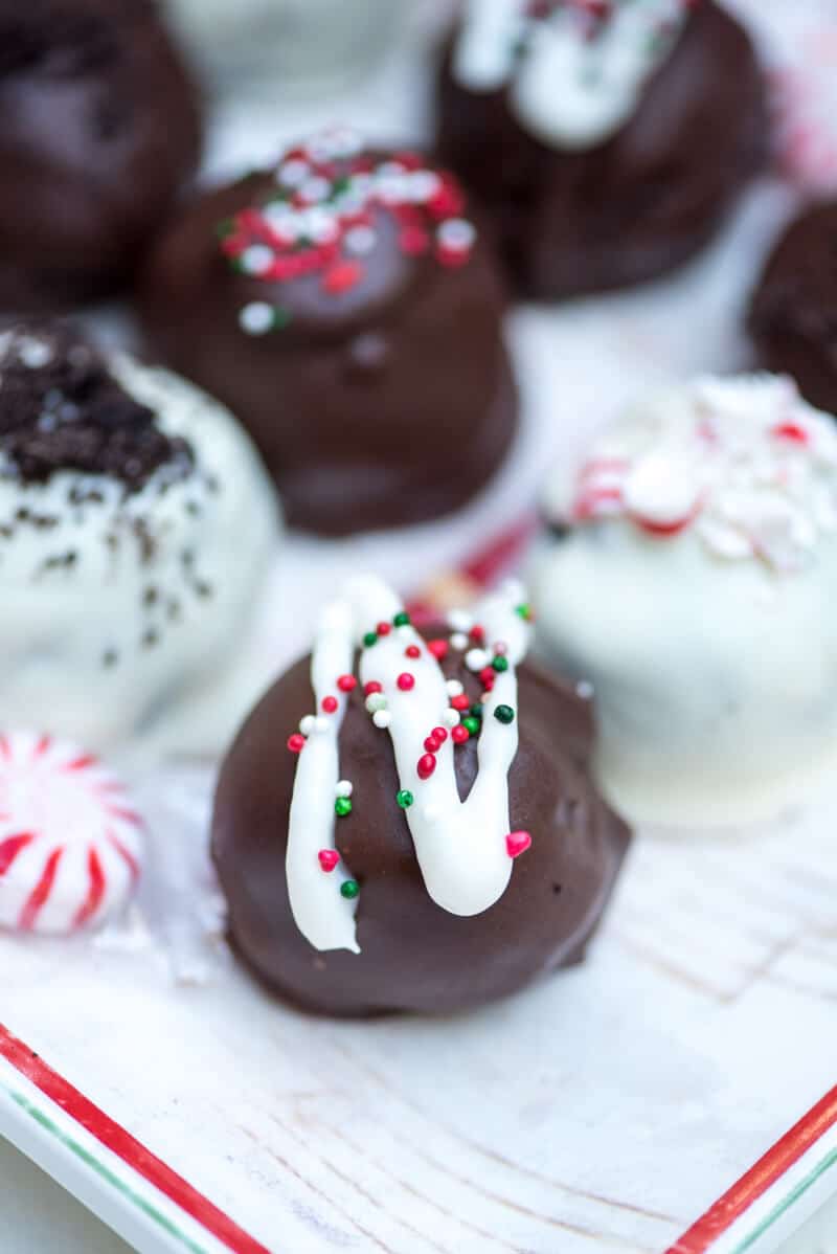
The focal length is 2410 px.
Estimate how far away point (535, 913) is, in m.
0.211
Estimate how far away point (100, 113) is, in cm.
27.8
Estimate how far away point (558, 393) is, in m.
0.296
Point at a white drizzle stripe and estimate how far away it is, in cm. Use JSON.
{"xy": [318, 799], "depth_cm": 20.7}
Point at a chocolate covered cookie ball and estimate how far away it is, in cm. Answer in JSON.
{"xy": [412, 814], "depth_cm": 20.5}
